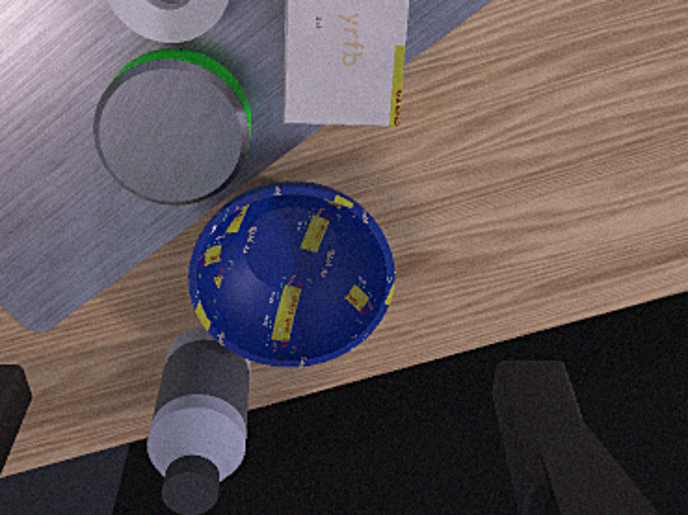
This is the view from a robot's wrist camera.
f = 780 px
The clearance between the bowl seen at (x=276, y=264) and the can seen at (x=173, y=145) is 7 mm.
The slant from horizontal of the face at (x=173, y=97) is 0 degrees.
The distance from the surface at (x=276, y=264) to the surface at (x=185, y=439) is 120 mm.
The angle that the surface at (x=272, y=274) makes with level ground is 1 degree.
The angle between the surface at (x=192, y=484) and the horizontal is 0 degrees.
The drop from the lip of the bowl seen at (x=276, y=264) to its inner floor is 40 mm.
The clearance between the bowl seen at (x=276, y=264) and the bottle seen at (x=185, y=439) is 16 mm.
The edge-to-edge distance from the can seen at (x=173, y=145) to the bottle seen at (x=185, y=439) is 104 mm.
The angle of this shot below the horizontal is 61 degrees.
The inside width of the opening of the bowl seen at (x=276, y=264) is 111 mm.
